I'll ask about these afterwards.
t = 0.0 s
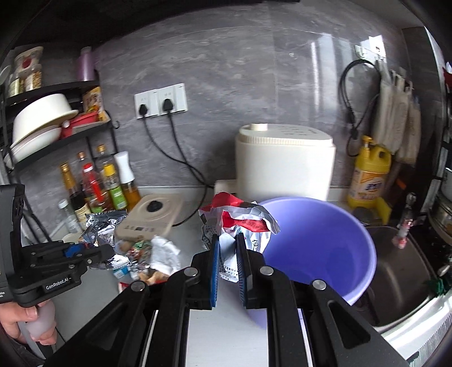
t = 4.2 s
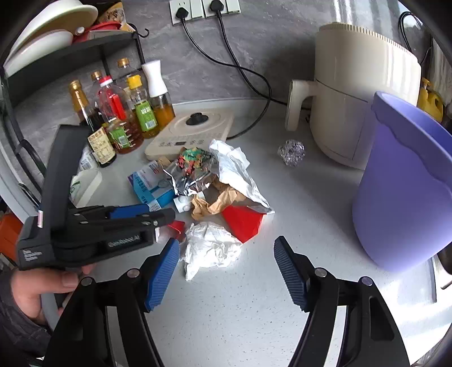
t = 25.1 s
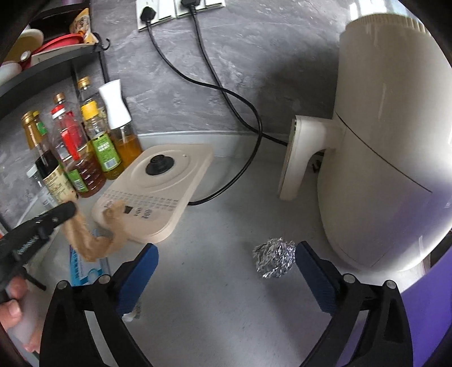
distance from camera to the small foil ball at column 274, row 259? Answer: Close to 149 millimetres.
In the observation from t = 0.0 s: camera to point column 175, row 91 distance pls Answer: Roughly 427 millimetres from the viewpoint.
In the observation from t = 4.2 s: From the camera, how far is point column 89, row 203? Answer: It's about 288 millimetres away.
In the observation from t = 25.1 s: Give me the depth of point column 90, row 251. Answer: Point column 90, row 251 sits about 148 millimetres away.
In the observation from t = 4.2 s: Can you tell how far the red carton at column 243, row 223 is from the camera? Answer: The depth is 195 millimetres.
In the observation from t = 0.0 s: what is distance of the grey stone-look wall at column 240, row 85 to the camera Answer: Estimated at 412 millimetres.
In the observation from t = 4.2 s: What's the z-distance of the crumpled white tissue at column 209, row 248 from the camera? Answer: It's about 185 millimetres away.
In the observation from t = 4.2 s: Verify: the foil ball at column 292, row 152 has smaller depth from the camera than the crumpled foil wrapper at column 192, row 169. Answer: No
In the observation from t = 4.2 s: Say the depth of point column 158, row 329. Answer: The camera is 136 millimetres from point column 158, row 329.
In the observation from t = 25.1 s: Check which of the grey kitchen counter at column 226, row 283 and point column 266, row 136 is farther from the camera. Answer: The farther one is point column 266, row 136.
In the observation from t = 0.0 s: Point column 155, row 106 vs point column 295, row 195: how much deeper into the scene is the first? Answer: Something like 154 millimetres.
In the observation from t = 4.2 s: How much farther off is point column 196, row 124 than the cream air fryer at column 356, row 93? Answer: Approximately 216 millimetres.
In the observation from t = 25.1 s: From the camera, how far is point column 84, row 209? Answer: Somewhere near 277 millimetres.
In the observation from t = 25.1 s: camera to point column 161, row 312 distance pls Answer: Somewhere near 146 millimetres.
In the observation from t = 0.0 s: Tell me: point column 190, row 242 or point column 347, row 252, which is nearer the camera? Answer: Should be point column 347, row 252.
